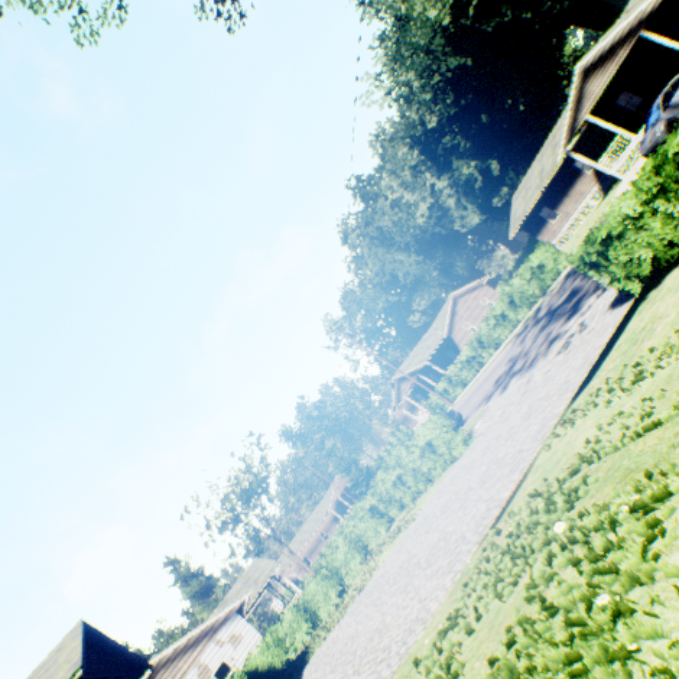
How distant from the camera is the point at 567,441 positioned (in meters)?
8.11

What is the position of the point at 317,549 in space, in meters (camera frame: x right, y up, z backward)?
(-3.79, -34.38, -72.14)

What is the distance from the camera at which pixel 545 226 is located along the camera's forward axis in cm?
4638

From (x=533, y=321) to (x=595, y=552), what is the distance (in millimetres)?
27512

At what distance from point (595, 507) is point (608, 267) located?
9819 millimetres

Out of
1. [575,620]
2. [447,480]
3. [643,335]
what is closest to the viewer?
[575,620]

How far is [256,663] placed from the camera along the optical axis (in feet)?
67.9

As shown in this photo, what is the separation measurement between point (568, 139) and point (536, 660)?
4005cm

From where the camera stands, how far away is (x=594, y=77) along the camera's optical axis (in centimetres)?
3367

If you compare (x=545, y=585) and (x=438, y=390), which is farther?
(x=438, y=390)

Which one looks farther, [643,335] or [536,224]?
[536,224]

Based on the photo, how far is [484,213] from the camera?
215 feet

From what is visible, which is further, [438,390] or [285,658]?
[438,390]

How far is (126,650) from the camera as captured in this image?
1624 centimetres

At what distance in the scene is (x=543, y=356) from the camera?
17934mm

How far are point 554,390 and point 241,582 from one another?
34648 millimetres

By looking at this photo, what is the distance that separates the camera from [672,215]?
10.8 metres

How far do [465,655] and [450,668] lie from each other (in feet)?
0.62

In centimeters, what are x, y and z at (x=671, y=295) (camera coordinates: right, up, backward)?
(650, 78, -1005)

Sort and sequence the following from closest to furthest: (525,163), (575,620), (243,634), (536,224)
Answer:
1. (575,620)
2. (243,634)
3. (536,224)
4. (525,163)

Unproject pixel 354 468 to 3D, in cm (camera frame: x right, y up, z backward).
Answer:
(186, -1804, -6256)

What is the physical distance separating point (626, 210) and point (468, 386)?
30.4 meters

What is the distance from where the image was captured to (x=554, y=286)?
3020 centimetres
